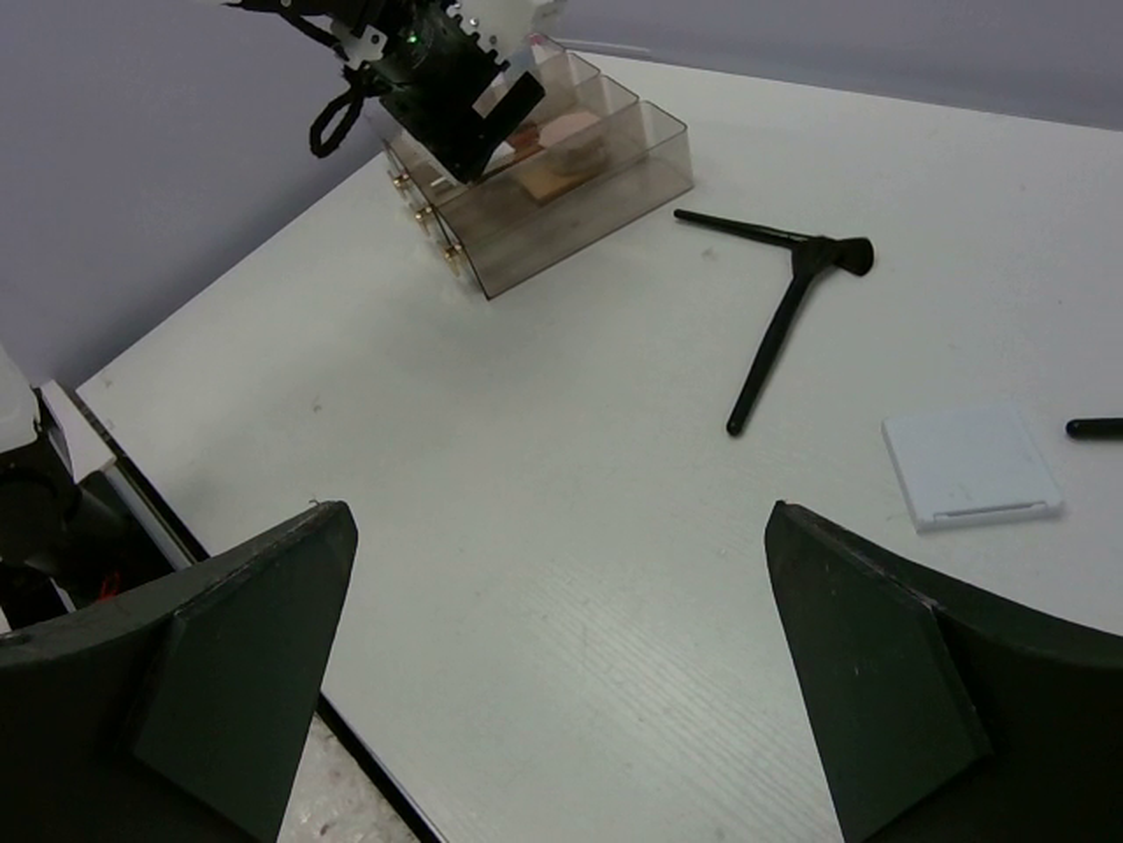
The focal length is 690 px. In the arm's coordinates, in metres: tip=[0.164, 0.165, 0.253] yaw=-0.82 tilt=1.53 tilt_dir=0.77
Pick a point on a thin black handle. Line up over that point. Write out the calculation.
Thin black handle: pixel (790, 308)
Where the gripper would land: (695, 772)
Offset right in the image ≈ 0.104 m
Offset up in the image ≈ 0.301 m
Image right, in the arm's axes = (cos(yaw), sin(yaw)) = (cos(-0.82), sin(-0.82)) = (0.682, -0.731)
Image up, in the arm's axes = (-sin(yaw), cos(yaw)) = (0.731, 0.682)
Move = offset right * image right + offset up * image up = 0.104 * (0.682, -0.731) + 0.301 * (0.731, 0.682) = (0.291, 0.129) m
Target = tip + move = (0.164, 0.165) + (0.291, 0.129) = (0.455, 0.294) m
Distance to move = sqrt(0.291^2 + 0.129^2) = 0.318 m
Lined up already (within 0.02 m)? 0.318 >= 0.02, so no
